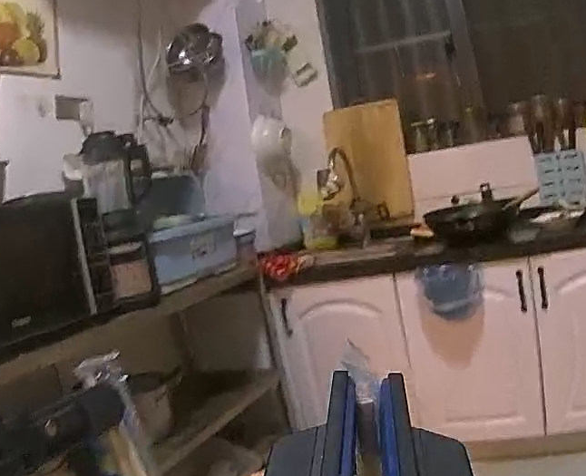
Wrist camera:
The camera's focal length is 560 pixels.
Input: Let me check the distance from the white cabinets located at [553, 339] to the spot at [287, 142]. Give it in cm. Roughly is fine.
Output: ~124 centimeters
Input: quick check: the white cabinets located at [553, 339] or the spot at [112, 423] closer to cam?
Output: I'd say the spot at [112, 423].
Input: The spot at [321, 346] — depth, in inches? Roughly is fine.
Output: About 71 inches from the camera.
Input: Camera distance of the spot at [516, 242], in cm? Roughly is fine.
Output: Depth: 152 centimeters.
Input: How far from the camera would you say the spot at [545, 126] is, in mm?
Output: The depth is 1965 millimeters.
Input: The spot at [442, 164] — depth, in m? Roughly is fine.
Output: Depth: 2.13 meters.
